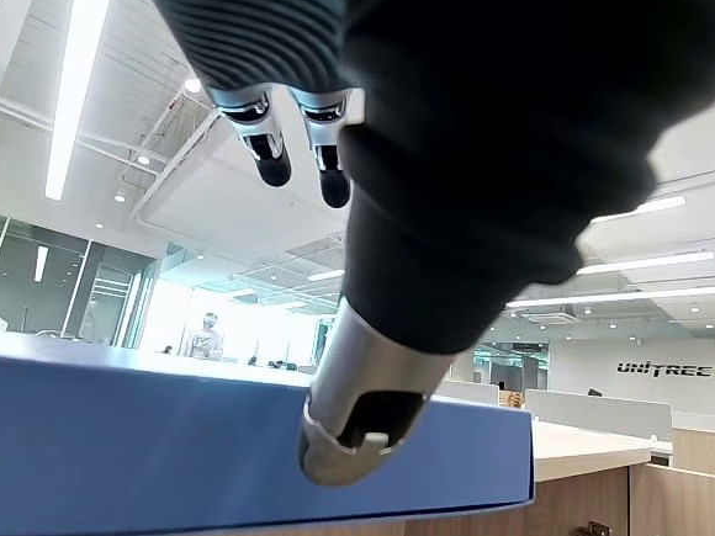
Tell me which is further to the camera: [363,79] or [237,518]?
[237,518]

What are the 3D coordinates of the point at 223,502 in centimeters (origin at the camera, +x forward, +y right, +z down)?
(10.1, -3.6, 6.3)

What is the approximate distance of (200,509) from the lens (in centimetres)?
9.9

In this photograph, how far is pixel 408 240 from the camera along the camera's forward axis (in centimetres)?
6.3

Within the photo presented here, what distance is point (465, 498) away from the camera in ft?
0.47

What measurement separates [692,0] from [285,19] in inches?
2.54

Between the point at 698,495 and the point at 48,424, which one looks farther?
the point at 698,495

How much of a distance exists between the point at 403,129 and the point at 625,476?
1.969 ft

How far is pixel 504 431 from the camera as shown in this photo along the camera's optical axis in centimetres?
15.6

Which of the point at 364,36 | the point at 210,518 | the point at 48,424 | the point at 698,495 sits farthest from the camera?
the point at 698,495

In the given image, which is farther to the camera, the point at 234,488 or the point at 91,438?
the point at 234,488

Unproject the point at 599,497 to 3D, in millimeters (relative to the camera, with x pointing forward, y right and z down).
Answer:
(479, 310, 294)

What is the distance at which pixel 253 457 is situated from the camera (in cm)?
10.5

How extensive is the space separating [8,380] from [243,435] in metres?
0.05

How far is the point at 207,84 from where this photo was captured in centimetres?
10.2

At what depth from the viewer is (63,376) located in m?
0.08

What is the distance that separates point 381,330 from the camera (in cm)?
7.1

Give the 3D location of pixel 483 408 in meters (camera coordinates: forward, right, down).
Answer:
(0.149, 0.050, 0.055)

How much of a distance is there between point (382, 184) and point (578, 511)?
0.61 meters

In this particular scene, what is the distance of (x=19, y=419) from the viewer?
7.6cm

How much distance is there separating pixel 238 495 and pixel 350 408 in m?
0.05

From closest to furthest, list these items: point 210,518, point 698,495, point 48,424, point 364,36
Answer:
1. point 364,36
2. point 48,424
3. point 210,518
4. point 698,495

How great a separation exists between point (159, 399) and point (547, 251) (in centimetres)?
8.7
